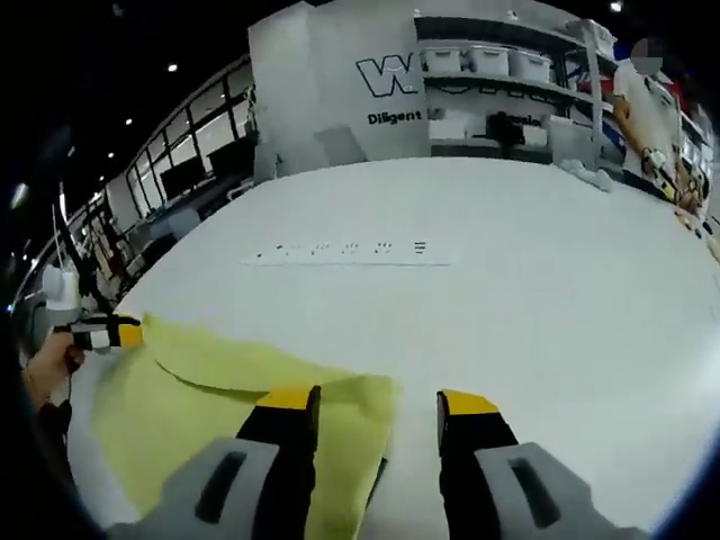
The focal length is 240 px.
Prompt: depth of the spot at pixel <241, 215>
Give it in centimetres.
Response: approx. 54 centimetres

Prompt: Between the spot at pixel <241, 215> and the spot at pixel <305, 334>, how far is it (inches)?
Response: approx. 20 inches

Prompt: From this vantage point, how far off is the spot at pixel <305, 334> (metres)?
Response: approx. 0.19 metres

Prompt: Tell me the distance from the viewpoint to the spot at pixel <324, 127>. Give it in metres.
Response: approx. 1.92 metres

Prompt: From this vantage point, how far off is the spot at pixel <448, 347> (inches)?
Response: approx. 6 inches

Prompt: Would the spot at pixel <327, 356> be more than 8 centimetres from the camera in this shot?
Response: yes

